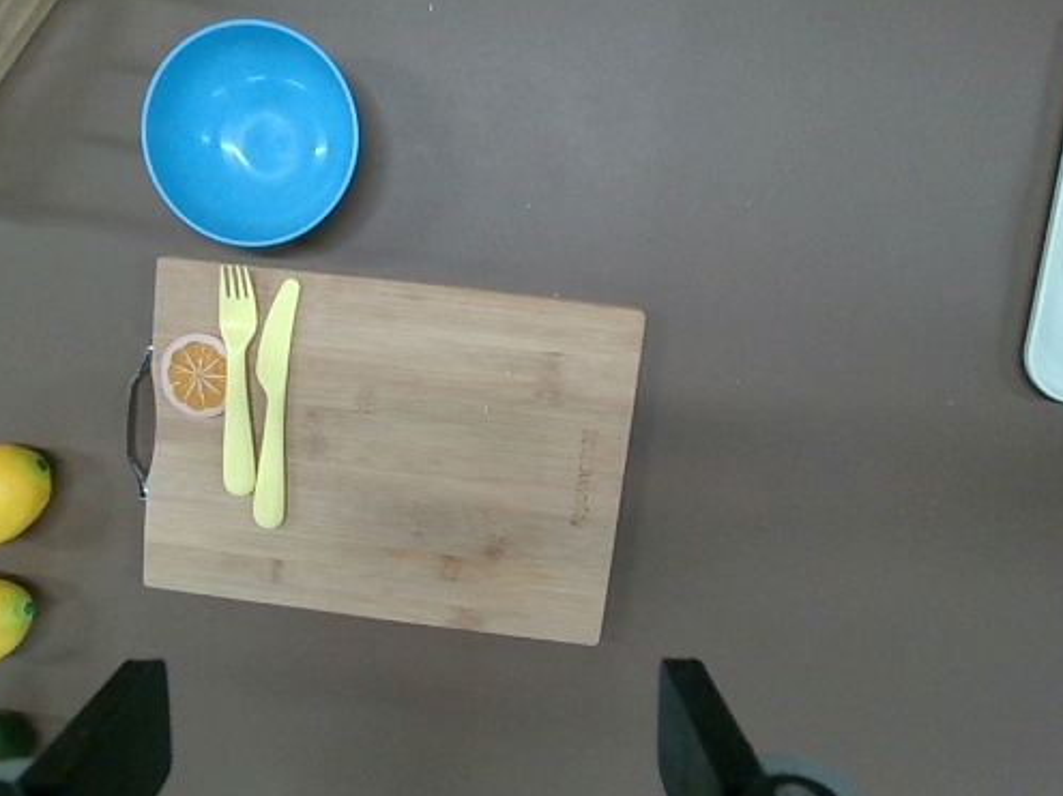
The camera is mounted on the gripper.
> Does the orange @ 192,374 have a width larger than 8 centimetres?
No.
